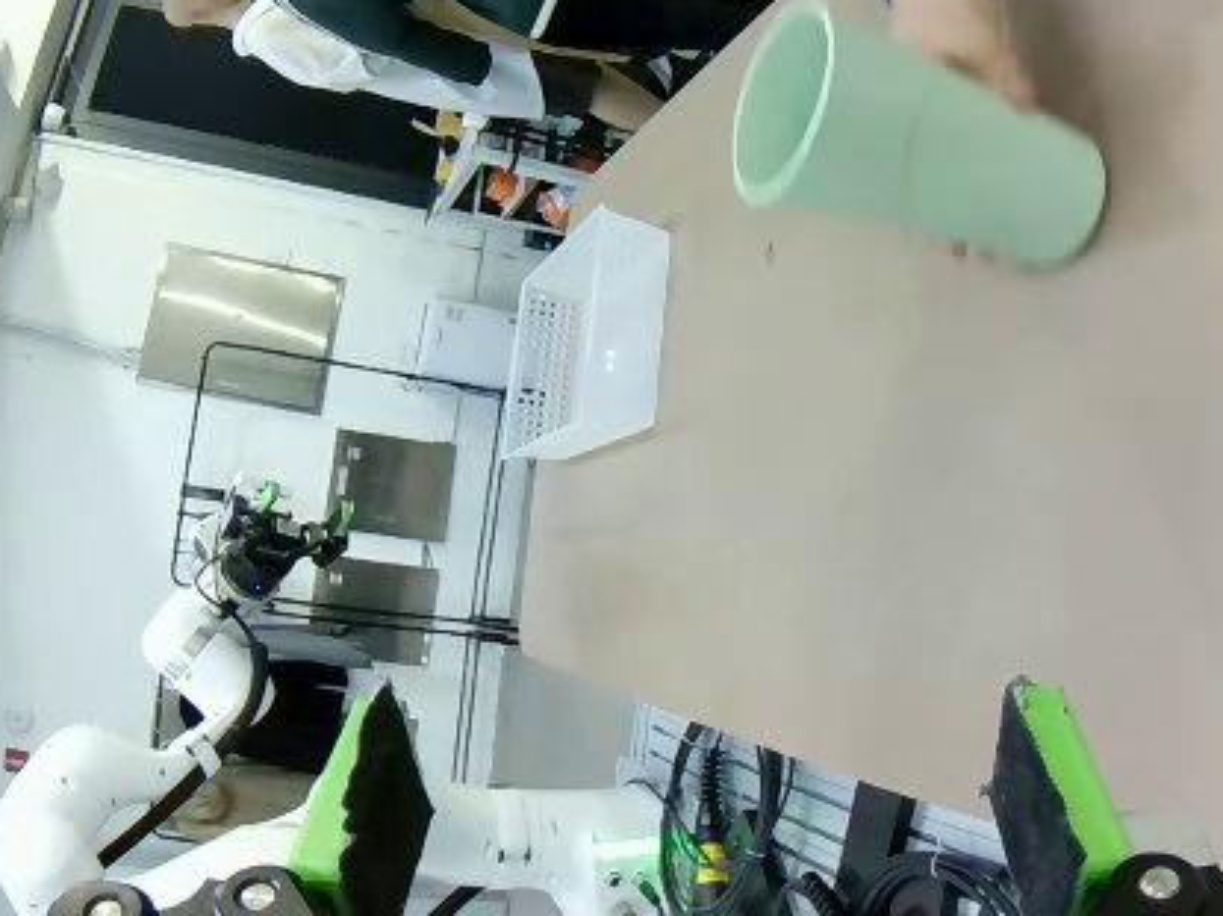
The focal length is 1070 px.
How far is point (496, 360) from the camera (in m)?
4.487
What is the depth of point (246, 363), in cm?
415.2
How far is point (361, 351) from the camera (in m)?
4.362
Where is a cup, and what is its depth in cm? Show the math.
Position in the image: (923, 151)
Edge pixels: (883, 225), (960, 72)
Size in pixels = √((960 - 883)² + (225 - 72)²) = 171 px
Physical size ≈ 7.4 cm
Depth = focal length × physical size / size in pixels = 1070 × 7.4 / 171 = 46.3 cm
